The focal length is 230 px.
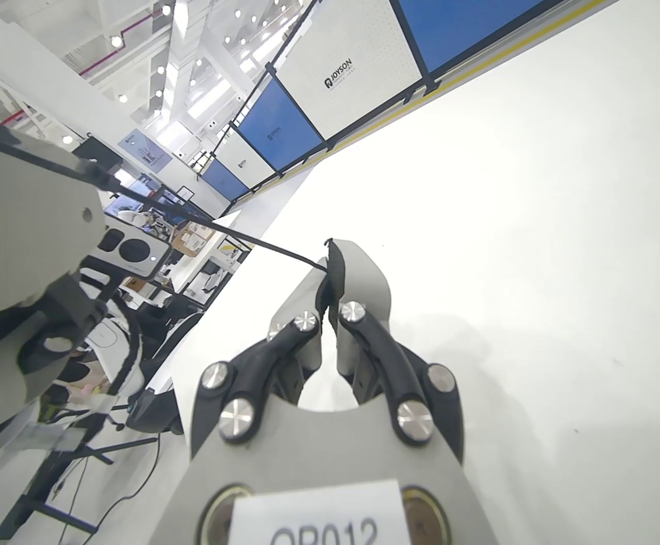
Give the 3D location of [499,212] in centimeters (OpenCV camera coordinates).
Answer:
(12.2, -3.4, 18.0)

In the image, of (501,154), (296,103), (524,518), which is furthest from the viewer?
(296,103)

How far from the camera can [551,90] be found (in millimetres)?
223

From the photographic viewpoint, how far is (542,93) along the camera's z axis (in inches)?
8.99

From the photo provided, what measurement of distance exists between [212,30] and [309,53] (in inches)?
139.00

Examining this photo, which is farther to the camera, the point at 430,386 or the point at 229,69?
the point at 229,69

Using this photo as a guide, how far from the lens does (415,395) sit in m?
0.061

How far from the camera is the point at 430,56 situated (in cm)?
176.9

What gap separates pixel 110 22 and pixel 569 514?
211.26 inches

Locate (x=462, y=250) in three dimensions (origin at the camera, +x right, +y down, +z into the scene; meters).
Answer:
(0.093, -0.004, 0.182)

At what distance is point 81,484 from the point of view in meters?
1.827

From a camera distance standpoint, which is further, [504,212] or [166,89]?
[166,89]

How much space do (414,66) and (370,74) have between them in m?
0.372

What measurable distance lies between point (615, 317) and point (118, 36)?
5423 mm

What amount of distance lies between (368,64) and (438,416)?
2549 mm

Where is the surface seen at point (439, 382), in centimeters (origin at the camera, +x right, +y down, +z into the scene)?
(2.7, 3.7, 6.7)

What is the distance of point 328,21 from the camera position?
1.800 m

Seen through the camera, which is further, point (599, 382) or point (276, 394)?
point (599, 382)

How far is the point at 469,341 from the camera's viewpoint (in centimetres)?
14.2

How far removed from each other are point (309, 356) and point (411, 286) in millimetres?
131

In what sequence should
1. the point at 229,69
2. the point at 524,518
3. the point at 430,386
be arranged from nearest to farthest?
the point at 430,386
the point at 524,518
the point at 229,69

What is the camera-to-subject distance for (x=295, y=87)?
2.244 m

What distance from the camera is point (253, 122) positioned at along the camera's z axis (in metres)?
2.686
